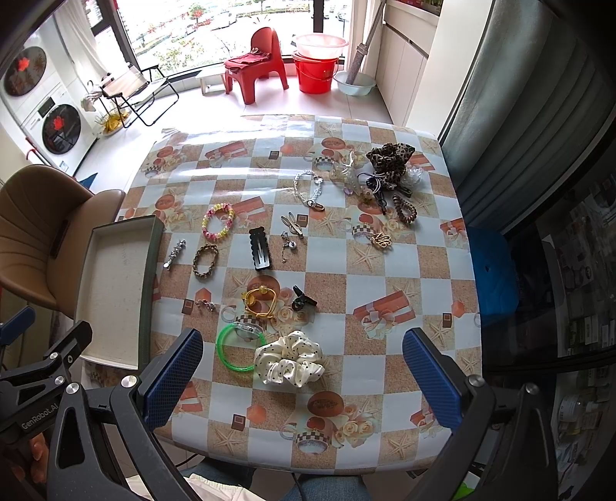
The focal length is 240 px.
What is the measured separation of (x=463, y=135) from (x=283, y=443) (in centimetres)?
70.2

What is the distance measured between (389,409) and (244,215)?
0.41 metres

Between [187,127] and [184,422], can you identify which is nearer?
[184,422]

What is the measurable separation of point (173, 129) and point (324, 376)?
0.72 metres

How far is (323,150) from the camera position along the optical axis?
0.47 metres

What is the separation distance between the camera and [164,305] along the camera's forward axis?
0.36 meters

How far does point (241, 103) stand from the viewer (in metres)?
1.46

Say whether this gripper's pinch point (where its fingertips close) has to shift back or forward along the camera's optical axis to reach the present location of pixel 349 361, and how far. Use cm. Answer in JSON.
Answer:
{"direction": "forward", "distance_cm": 20.0}

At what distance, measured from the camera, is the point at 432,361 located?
8.2 centimetres

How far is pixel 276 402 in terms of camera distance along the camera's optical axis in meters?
0.31

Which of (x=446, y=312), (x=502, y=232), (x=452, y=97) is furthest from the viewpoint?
(x=502, y=232)

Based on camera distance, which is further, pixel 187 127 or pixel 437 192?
pixel 187 127

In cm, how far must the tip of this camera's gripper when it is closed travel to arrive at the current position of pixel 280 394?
24.3

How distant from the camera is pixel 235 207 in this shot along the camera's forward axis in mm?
431

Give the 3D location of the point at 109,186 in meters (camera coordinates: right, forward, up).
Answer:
(-1.394, 1.229, 0.554)

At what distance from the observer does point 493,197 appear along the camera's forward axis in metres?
0.49

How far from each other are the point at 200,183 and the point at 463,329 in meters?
0.59

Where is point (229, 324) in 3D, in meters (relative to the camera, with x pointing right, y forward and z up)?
(-0.108, 0.337, -0.092)

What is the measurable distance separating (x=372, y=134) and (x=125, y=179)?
161.2 centimetres

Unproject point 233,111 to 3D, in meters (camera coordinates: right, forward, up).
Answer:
(-0.502, 1.424, 1.107)

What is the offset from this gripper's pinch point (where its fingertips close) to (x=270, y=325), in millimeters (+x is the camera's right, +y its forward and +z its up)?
(-50, 222, -58)

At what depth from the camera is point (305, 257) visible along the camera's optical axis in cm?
39.1

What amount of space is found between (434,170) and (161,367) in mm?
591

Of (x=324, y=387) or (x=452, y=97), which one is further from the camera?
(x=452, y=97)

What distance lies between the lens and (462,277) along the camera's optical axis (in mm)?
370

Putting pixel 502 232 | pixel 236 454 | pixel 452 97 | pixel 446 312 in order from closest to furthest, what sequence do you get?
pixel 236 454
pixel 446 312
pixel 452 97
pixel 502 232

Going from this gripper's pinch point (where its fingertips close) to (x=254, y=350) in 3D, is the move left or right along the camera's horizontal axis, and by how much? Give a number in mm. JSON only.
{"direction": "left", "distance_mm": 73}
